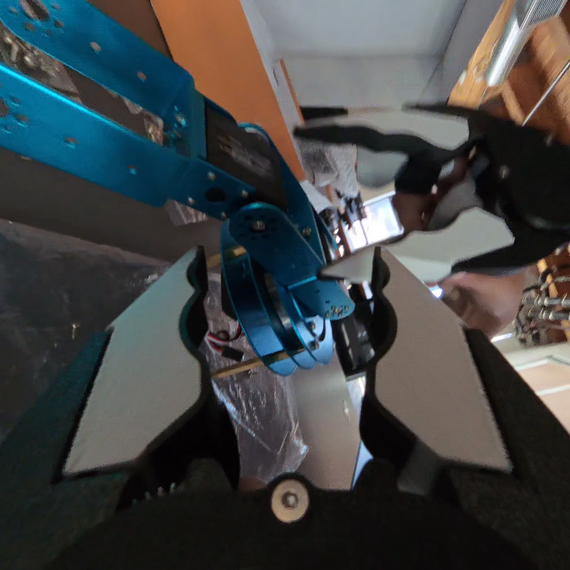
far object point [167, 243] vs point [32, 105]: point [167, 243]
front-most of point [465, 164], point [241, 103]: point [465, 164]
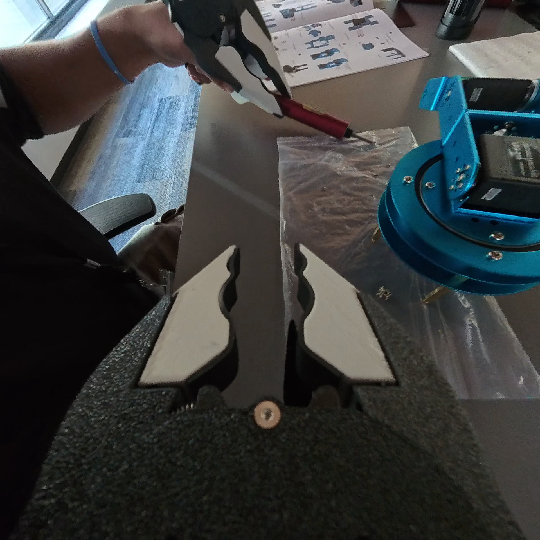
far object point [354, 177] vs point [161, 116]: point [161, 116]
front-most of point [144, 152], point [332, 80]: point [332, 80]
